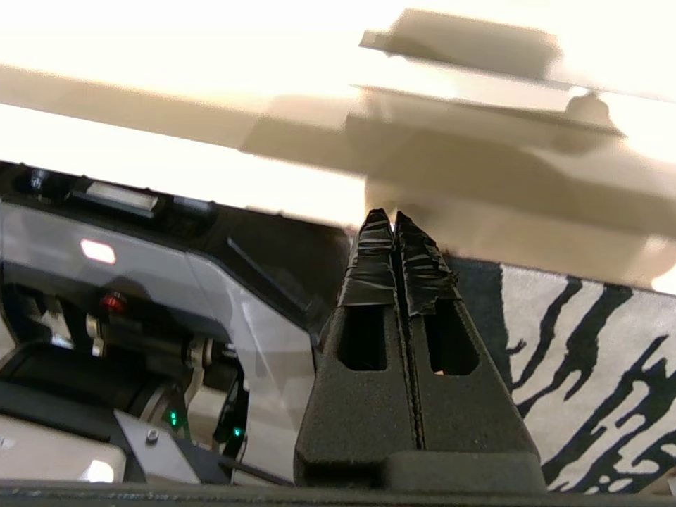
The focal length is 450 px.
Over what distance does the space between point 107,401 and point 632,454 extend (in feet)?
3.42

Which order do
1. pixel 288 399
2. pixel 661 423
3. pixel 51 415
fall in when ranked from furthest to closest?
pixel 661 423
pixel 288 399
pixel 51 415

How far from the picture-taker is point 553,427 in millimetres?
942

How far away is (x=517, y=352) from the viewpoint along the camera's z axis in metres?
0.80

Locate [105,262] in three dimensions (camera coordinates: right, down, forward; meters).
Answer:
(-0.238, 0.009, 0.468)

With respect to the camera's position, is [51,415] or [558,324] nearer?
[51,415]

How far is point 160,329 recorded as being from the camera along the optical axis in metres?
0.54

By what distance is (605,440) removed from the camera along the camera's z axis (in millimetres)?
939

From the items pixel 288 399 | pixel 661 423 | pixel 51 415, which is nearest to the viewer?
pixel 51 415

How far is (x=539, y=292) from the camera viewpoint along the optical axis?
694 millimetres

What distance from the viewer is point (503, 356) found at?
2.683ft

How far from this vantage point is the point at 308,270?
55.4cm

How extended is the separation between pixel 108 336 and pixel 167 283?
0.594 ft

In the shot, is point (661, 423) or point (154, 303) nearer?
point (154, 303)

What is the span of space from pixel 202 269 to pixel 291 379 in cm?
19.6

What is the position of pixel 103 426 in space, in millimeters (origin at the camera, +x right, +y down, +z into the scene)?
(-205, 151, 398)

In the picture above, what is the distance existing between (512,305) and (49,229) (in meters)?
0.64

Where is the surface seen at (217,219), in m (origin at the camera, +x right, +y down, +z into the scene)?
(-0.124, -0.036, 0.472)

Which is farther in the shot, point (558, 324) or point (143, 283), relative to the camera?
point (558, 324)

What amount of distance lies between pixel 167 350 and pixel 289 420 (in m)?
0.19

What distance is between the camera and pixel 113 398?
0.46 m

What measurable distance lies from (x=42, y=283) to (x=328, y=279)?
13.00 inches

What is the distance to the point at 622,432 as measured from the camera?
2.969 feet
